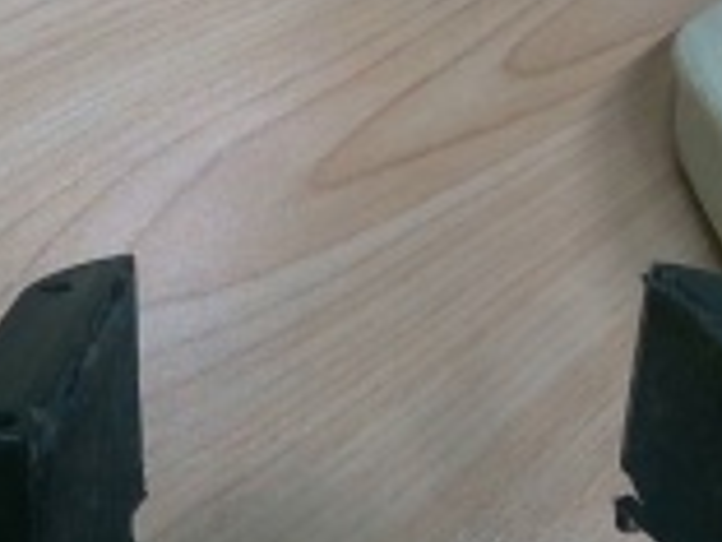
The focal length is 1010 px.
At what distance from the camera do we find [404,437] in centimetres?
13.6

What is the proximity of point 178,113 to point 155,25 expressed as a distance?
2.0 cm

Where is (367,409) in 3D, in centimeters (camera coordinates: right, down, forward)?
(0.1, 1.9, 13.7)

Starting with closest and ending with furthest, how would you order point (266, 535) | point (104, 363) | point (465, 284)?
point (104, 363) < point (266, 535) < point (465, 284)

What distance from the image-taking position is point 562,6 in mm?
202

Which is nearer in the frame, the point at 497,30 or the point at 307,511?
the point at 307,511

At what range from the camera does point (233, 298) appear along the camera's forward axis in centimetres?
14.0

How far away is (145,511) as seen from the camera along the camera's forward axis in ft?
0.39

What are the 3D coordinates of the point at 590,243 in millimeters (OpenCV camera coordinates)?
(37, -4, 168)

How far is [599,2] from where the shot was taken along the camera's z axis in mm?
207

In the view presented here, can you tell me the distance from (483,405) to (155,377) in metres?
0.05

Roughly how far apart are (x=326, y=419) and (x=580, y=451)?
3.7cm

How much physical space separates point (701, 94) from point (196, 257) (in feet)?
0.32

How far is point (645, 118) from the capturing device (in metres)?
0.19

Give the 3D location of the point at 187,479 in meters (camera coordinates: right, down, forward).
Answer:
(-0.022, 0.026, 0.123)

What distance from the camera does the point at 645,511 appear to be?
0.10 metres

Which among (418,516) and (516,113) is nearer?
(418,516)

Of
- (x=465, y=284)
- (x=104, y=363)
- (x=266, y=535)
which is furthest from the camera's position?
(x=465, y=284)

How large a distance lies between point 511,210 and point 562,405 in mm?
35

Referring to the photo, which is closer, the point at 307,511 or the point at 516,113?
the point at 307,511

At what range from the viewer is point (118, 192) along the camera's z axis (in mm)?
145

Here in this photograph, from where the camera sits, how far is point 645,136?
0.19 metres

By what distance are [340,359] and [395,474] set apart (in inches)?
0.71
